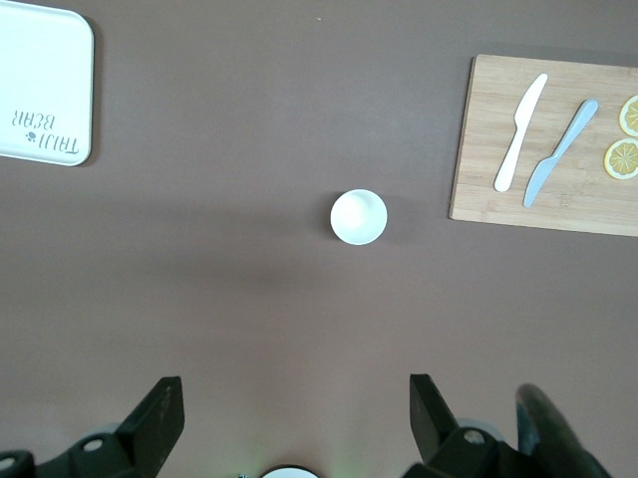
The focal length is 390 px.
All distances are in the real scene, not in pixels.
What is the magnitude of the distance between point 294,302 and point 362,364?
0.525ft

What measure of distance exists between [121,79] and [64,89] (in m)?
0.09

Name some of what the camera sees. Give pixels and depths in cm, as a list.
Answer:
- cup (360, 216): 59.8 cm

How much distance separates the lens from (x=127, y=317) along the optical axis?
2.130 ft

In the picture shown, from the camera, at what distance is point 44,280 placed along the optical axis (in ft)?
2.10

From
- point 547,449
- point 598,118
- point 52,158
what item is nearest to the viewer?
point 547,449

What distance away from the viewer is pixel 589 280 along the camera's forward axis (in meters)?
0.62

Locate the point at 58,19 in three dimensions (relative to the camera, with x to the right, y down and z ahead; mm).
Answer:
(-381, -321, 554)

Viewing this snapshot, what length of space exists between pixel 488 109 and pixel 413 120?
0.357 ft

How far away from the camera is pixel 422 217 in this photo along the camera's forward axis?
60.6cm

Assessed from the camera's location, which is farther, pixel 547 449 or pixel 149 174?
pixel 149 174

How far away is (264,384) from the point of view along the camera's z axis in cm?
66.8

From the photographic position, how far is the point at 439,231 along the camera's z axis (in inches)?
24.01

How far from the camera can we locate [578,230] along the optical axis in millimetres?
592

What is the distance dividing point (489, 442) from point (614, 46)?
67.4 cm

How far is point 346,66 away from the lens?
56.4 cm

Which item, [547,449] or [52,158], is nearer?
[547,449]

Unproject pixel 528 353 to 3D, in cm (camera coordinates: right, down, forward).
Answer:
(35.0, 19.0, 64.5)
